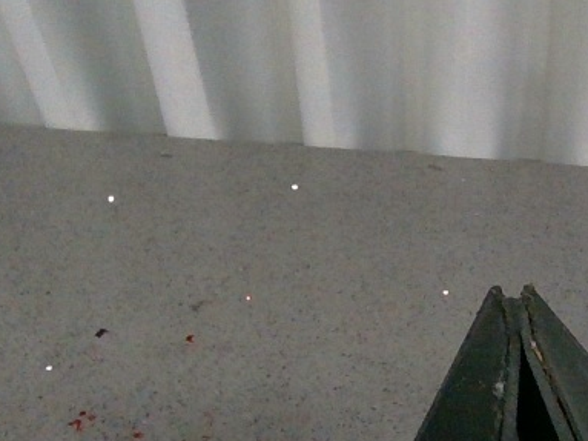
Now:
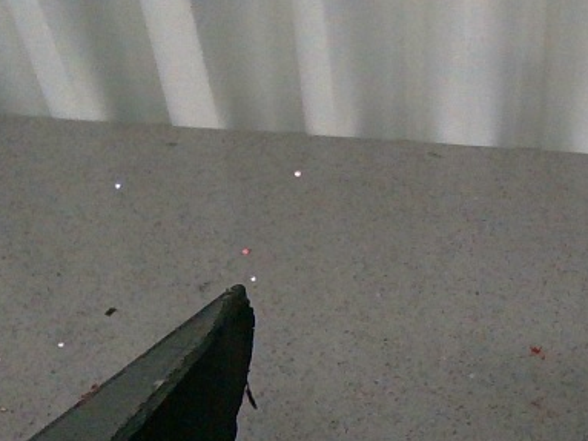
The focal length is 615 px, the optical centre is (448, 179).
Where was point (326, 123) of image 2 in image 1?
[324, 134]
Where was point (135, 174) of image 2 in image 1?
[129, 187]
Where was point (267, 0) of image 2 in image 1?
[265, 10]
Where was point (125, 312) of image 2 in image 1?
[115, 333]
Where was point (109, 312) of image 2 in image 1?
[100, 333]
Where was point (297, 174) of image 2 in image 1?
[294, 187]
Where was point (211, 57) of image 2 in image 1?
[207, 67]
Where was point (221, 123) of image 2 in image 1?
[218, 134]
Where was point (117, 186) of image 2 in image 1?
[110, 200]
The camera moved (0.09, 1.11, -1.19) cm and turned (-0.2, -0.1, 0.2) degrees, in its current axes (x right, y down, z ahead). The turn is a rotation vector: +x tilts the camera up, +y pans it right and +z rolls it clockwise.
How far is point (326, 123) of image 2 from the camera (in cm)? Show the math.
Same point in image 1: (324, 134)
Lens distortion: small
Without the rotation = (324, 134) rotated by (0.2, 0.1, -0.2) degrees = (325, 132)
Disparity in y = 132 - 123 = 9 px, too small to triangulate
Estimated depth: about 66.7 cm
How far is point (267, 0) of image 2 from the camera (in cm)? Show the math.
Same point in image 1: (265, 10)
Lens distortion: small
Without the rotation = (265, 10) rotated by (0.2, 0.1, -0.2) degrees = (265, 8)
Disparity in y = 8 - 0 = 8 px, too small to triangulate
Estimated depth: about 61.2 cm
